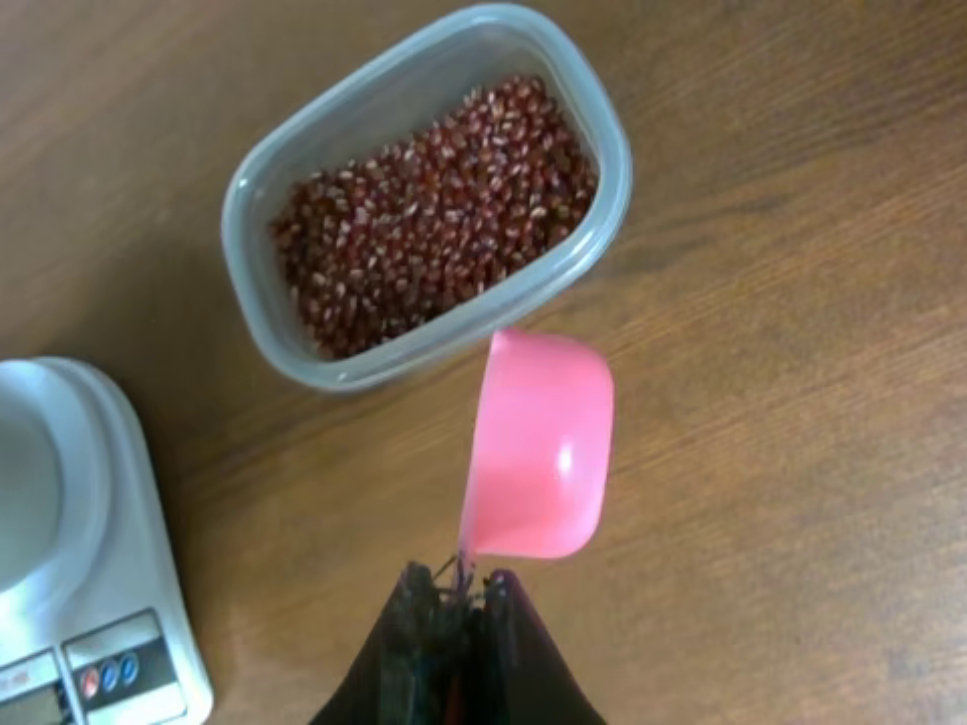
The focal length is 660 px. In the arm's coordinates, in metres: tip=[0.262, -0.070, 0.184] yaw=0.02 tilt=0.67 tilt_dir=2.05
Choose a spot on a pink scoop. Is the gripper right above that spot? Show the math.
Pink scoop: pixel (542, 436)
Where the gripper would land: (628, 516)
Offset right in the picture: about 0.009 m (measured in the arm's xy plane; from this camera angle, the point appears left of the landing spot)
Offset up in the picture: about 0.025 m
Picture right, in the arm's axes = (cos(yaw), sin(yaw)) = (cos(0.02), sin(0.02)) = (1.000, 0.020)
Picture up, in the arm's axes = (-sin(yaw), cos(yaw)) = (-0.020, 1.000)
Move = offset right * picture right + offset up * picture up = 0.009 * (1.000, 0.020) + 0.025 * (-0.020, 1.000) = (0.008, 0.025) m
Target = tip + move = (0.262, -0.070) + (0.008, 0.025) = (0.270, -0.045) m
Distance to move = sqrt(0.008^2 + 0.025^2) = 0.026 m
Lined up (within 0.02 m)? 0.026 >= 0.02, so no
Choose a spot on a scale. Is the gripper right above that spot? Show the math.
Scale: pixel (77, 651)
Where the gripper would land: (628, 516)
Offset right in the picture: about -0.284 m
Offset up in the picture: about -0.076 m
Picture right, in the arm's axes = (cos(yaw), sin(yaw)) = (cos(0.02), sin(0.02)) = (1.000, 0.020)
Picture up, in the arm's axes = (-sin(yaw), cos(yaw)) = (-0.020, 1.000)
Move = offset right * picture right + offset up * picture up = -0.284 * (1.000, 0.020) + (-0.076) * (-0.020, 1.000) = (-0.282, -0.082) m
Target = tip + move = (0.262, -0.070) + (-0.282, -0.082) = (-0.020, -0.152) m
Distance to move = sqrt((-0.282)^2 + (-0.082)^2) = 0.294 m
Lined up (within 0.02 m)? 0.294 >= 0.02, so no
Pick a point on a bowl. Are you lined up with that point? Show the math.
Bowl: pixel (492, 41)
Where the gripper would land: (628, 516)
Offset right in the picture: about -0.036 m
Offset up in the picture: about 0.183 m
Picture right, in the arm's axes = (cos(yaw), sin(yaw)) = (cos(0.02), sin(0.02)) = (1.000, 0.020)
Picture up, in the arm's axes = (-sin(yaw), cos(yaw)) = (-0.020, 1.000)
Move = offset right * picture right + offset up * picture up = -0.036 * (1.000, 0.020) + 0.183 * (-0.020, 1.000) = (-0.040, 0.182) m
Target = tip + move = (0.262, -0.070) + (-0.040, 0.182) = (0.222, 0.112) m
Distance to move = sqrt((-0.040)^2 + 0.182^2) = 0.186 m
Lined up (within 0.02 m)? 0.186 >= 0.02, so no
